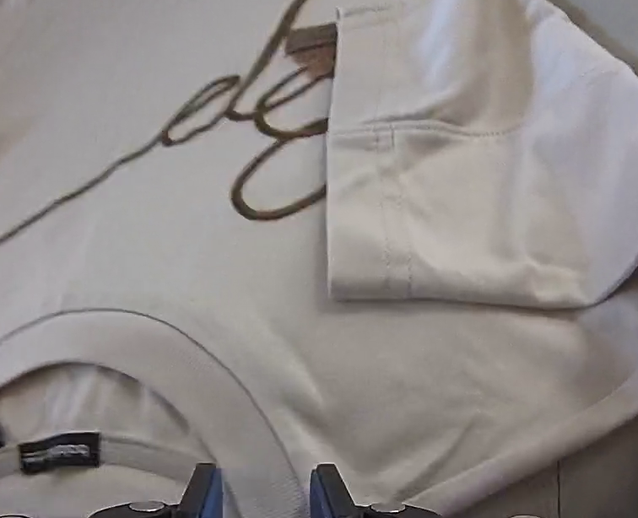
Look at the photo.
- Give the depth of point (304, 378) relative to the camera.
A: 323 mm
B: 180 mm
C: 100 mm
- B: 180 mm
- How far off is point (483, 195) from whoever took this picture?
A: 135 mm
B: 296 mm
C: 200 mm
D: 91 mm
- C: 200 mm
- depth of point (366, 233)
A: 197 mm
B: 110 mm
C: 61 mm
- A: 197 mm
